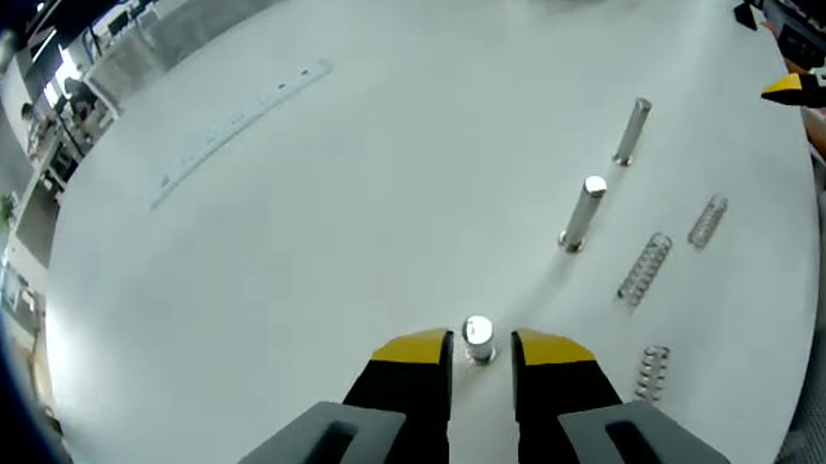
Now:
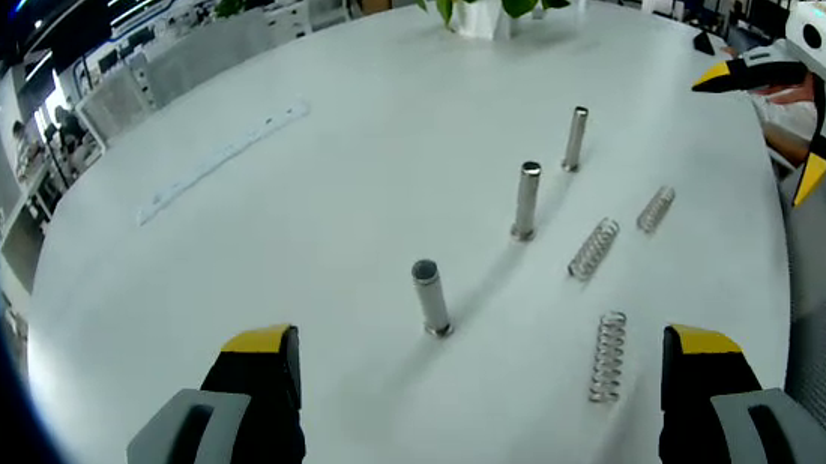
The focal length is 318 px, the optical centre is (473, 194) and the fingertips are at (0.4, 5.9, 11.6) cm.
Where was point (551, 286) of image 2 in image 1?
[600, 308]
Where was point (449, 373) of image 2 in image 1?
[493, 403]
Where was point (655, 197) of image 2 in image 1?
[707, 208]
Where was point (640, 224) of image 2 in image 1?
[691, 239]
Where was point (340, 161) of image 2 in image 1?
[364, 136]
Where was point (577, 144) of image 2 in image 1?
[633, 140]
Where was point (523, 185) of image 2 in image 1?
[582, 203]
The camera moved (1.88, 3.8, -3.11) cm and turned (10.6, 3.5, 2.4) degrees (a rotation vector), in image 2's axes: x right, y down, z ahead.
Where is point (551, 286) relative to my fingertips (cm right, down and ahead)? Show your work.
In image 1: (600, 308)
Lens distortion: too large to triangulate
Depth by eye ~ 19.0 cm
Right of the camera ~ 4.9 cm
Down from the camera ~ 5.7 cm
Offset = (right, down, depth) - fingertips = (4.9, 5.7, 19.0) - (0.4, 5.9, 11.6) = (4.5, -0.2, 7.4) cm
Between the fingers? no
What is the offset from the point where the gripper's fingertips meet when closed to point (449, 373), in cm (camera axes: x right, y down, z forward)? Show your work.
In image 1: (493, 403)
Lens distortion: too large to triangulate
Depth by eye ~ 15.0 cm
Right of the camera ~ -1.3 cm
Down from the camera ~ 9.5 cm
Offset = (right, down, depth) - fingertips = (-1.3, 9.5, 15.0) - (0.4, 5.9, 11.6) = (-1.7, 3.6, 3.4) cm
Between the fingers? no
